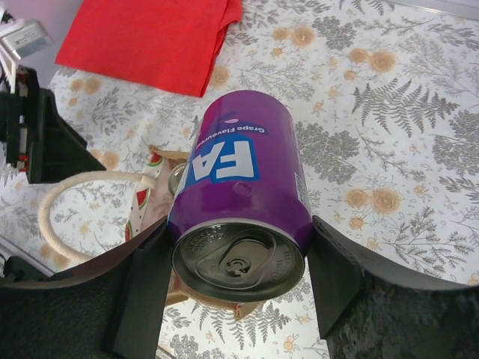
At full length, the purple can @ [241, 203] measures close to 12 cm.
The purple can @ [241, 203] measures 6 cm across.
The purple can @ [241, 203] appears at a camera distance of 11 cm.
